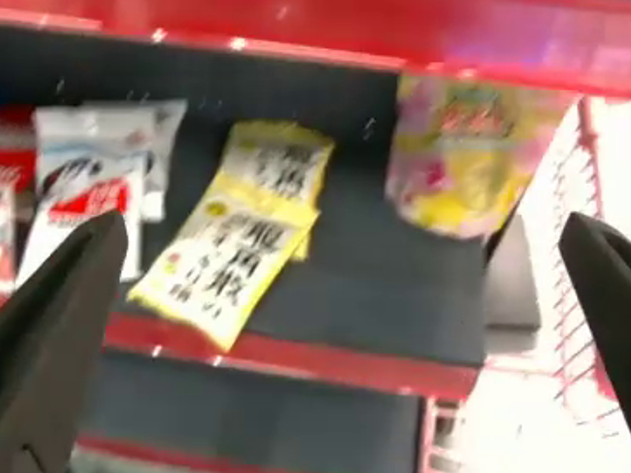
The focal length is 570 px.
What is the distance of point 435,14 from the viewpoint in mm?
249

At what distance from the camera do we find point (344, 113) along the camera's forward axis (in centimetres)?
74.7

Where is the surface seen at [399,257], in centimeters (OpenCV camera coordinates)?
(9.9, 2.5, 69.6)

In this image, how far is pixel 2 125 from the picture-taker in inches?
29.27

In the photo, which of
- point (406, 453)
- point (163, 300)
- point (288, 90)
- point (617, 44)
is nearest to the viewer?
point (617, 44)

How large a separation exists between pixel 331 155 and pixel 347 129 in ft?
0.131

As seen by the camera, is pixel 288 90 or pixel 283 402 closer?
pixel 288 90

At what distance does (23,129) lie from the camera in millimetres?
735

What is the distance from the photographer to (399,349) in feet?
2.055

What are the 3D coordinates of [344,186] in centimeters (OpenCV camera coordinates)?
(3.3, -6.5, 73.8)

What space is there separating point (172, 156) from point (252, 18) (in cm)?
51.3

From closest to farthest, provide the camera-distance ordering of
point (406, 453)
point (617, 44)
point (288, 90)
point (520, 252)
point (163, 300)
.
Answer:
1. point (617, 44)
2. point (163, 300)
3. point (288, 90)
4. point (406, 453)
5. point (520, 252)

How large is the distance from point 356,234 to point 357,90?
181 millimetres

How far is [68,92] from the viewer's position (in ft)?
2.548

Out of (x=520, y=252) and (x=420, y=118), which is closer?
(x=420, y=118)

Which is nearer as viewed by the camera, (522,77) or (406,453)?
(522,77)

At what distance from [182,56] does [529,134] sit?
42.4 centimetres

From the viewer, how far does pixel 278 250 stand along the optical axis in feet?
2.127

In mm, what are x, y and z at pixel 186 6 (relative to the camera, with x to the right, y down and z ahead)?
(-59, -104, 254)

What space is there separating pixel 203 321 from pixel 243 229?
126 millimetres

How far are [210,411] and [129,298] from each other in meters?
0.454

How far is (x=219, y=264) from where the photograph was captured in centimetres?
62.9

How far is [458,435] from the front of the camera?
3.363ft
